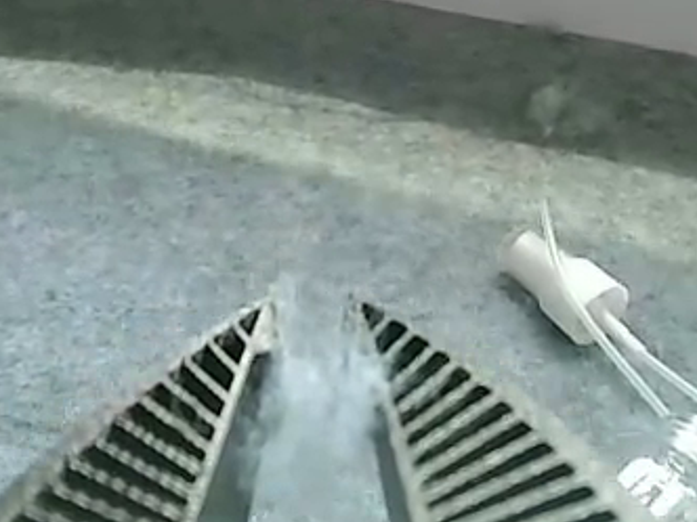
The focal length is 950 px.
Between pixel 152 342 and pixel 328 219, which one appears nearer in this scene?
pixel 152 342

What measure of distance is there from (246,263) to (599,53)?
221 mm

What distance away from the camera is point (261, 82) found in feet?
1.326

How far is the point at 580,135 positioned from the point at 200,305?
0.589 ft

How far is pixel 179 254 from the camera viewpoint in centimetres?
31.9

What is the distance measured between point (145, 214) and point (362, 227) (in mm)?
76

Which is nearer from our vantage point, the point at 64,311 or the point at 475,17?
the point at 64,311

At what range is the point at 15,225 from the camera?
32.4 centimetres

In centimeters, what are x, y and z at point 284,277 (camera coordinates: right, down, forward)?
(-2.1, 0.5, 31.4)

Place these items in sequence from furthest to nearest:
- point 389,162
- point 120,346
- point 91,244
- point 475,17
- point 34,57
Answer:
point 475,17, point 34,57, point 389,162, point 91,244, point 120,346

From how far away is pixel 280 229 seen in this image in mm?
332

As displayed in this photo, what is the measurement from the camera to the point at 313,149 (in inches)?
14.58

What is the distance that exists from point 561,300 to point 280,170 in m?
0.121

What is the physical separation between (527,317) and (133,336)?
4.90 inches

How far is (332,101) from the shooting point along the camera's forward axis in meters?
0.397

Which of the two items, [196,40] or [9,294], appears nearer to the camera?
[9,294]

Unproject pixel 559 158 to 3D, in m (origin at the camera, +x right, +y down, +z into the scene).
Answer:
(0.084, -0.041, 0.378)

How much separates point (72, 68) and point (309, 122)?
108 mm

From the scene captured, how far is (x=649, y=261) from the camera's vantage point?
335 millimetres

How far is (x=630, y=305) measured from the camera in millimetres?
318

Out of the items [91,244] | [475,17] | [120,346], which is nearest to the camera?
[120,346]

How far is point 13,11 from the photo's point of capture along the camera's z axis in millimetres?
435

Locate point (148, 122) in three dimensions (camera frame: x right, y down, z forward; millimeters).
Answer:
(-80, -55, 376)
